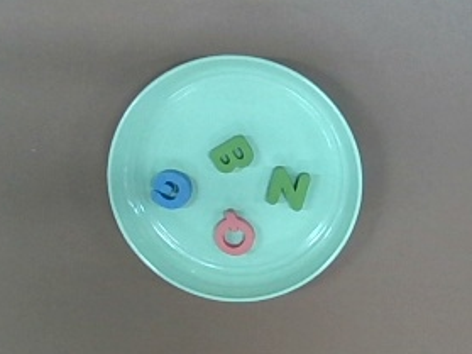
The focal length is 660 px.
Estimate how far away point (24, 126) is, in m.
0.528
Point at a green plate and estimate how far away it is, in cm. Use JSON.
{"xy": [269, 215], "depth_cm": 53.8}
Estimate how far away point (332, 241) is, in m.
0.527
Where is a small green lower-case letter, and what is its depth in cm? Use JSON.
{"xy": [288, 187], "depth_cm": 52.6}
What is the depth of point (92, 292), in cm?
56.1
